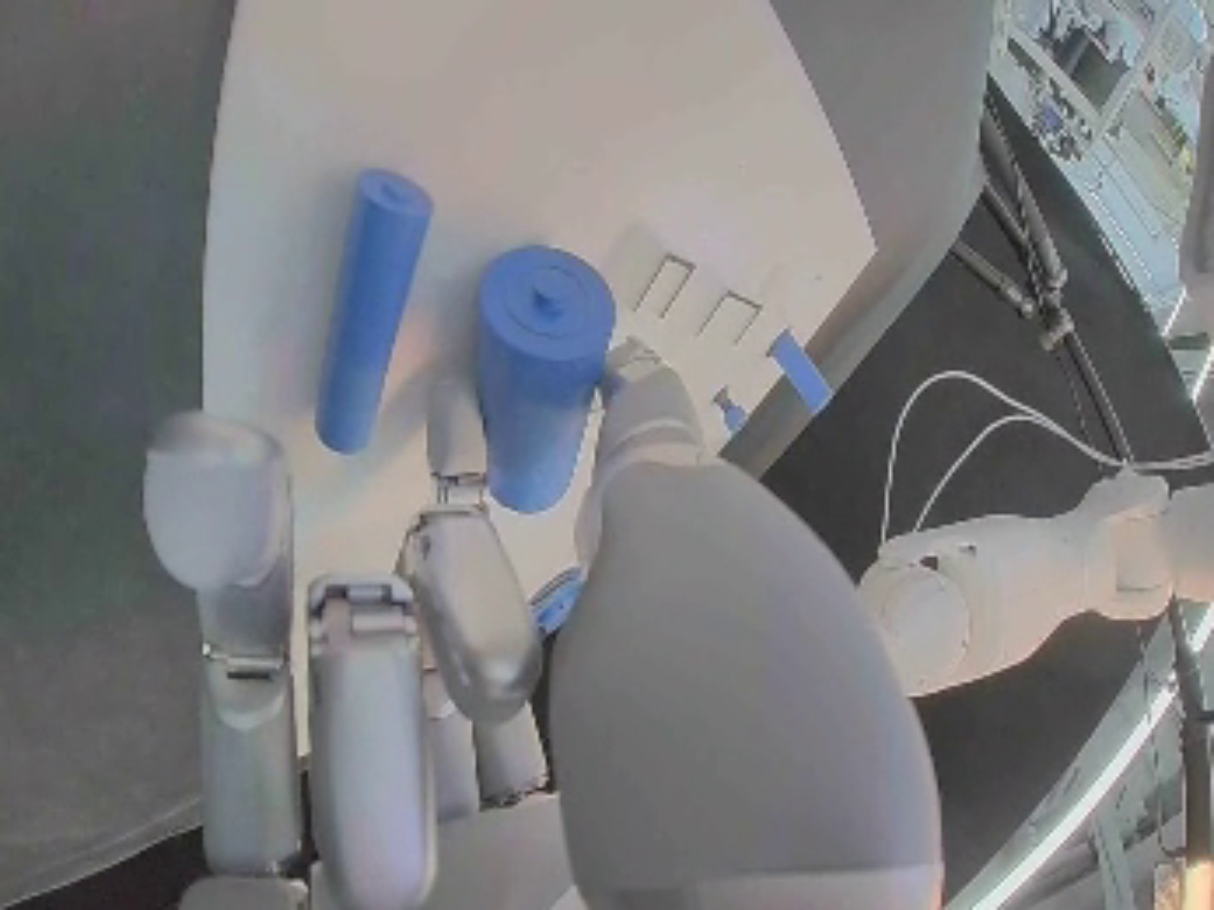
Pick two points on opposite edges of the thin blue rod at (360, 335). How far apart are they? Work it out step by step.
True size: about 4.8 cm
Edge pixels: (332, 451), (401, 176)
Size in the image = sqrt((401 - 332)^2 + (451 - 176)^2) = 284 px
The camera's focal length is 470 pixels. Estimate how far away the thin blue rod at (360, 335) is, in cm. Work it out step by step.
Depth = focal length * true size / size in the image = 470 * 4.8 / 284 = 7.9 cm
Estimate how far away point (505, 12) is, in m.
0.06
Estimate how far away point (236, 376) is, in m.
0.08
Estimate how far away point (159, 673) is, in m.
0.14
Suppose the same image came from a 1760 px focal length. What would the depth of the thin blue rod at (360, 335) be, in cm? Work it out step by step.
Depth = focal length * true size / size in the image = 1760 * 4.8 / 284 = 29.7 cm
